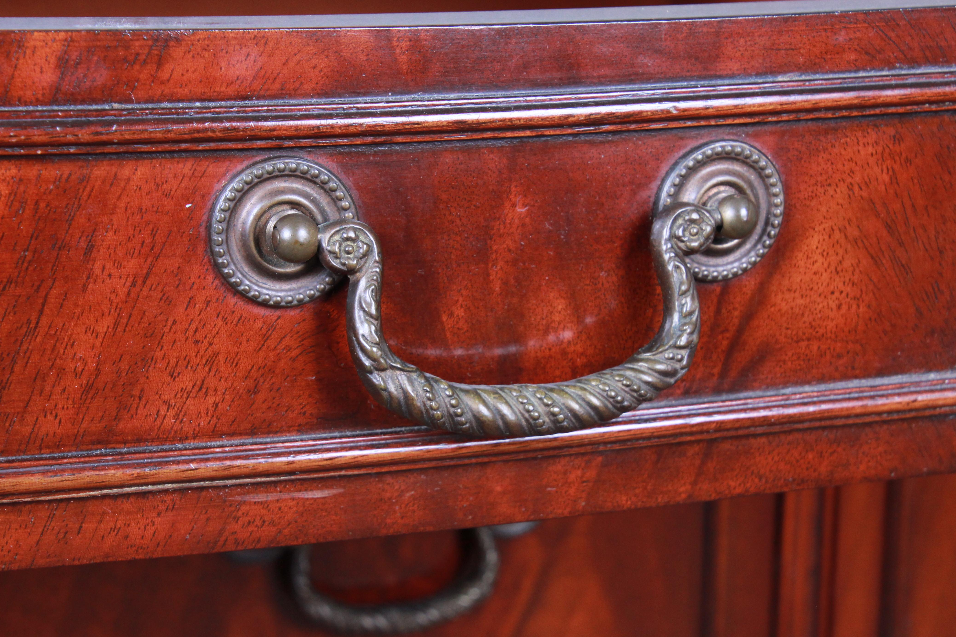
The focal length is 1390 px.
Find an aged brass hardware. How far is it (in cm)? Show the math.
Pixel: (681, 245)
Endpoints: (229, 283), (767, 250)
Span in pixels = sqrt((767 - 229)^2 + (283 - 250)^2) = 539 px
True span: about 11.4 cm
Distance = focal length * true span / span in pixels = 1390 * 11.4 / 539 = 29.4 cm
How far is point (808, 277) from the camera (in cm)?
31.9
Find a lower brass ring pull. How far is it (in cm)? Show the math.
Pixel: (402, 611)
Endpoints: (302, 611), (494, 580)
Span in pixels = sqrt((494 - 302)^2 + (611 - 580)^2) = 194 px
True span: about 6.4 cm
Distance = focal length * true span / span in pixels = 1390 * 6.4 / 194 = 45.9 cm
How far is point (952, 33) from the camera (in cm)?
30.9
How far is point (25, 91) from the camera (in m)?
0.279
